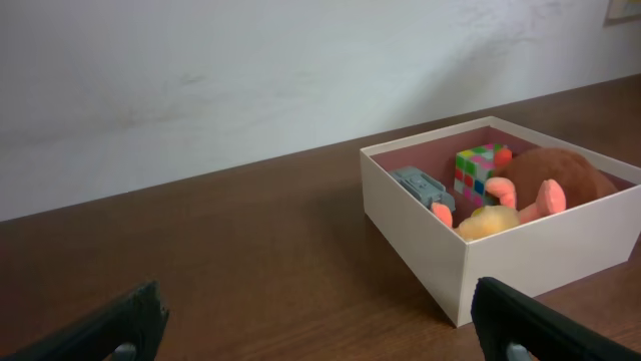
farther one between the point at (x=251, y=228) and the point at (x=408, y=131)	The point at (x=408, y=131).
the point at (x=349, y=112) depth from viewpoint	64.1cm.
measured depth of the point at (x=584, y=114)	62.2cm.
